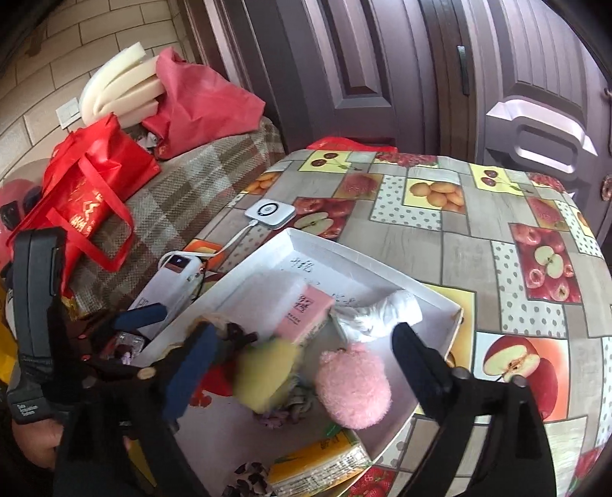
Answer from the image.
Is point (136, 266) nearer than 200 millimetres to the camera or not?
no
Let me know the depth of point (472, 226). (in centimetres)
about 30.4 centimetres
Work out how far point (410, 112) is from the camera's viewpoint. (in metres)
about 0.602 metres
